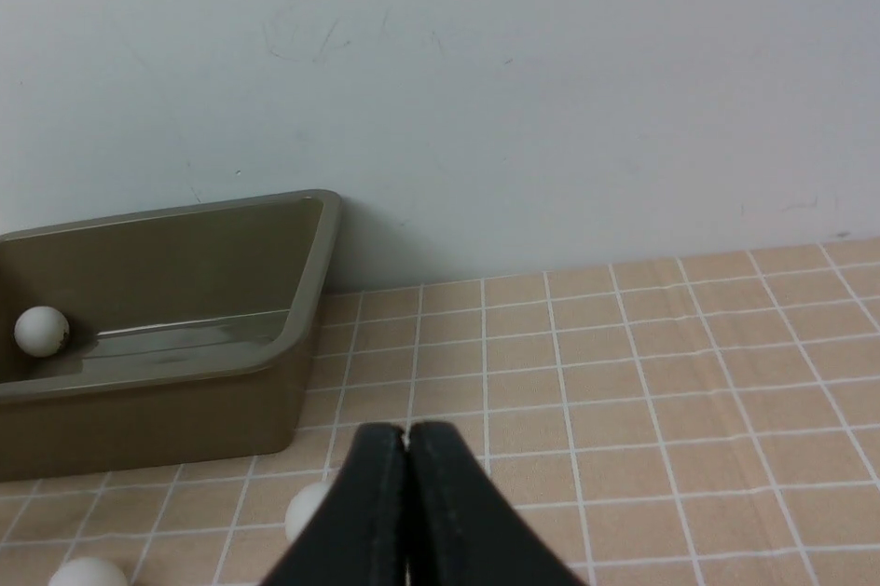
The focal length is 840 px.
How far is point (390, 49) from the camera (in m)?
0.581
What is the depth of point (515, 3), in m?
0.555
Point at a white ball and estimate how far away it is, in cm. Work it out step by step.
Location: (43, 326)
Edge pixels: (29, 354), (53, 308)
Span in the image = sqrt((53 - 29)^2 + (354 - 308)^2) = 52 px
True span: about 3.9 cm
Depth = focal length * true span / span in the image = 840 * 3.9 / 52 = 63.0 cm
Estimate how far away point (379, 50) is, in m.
0.582
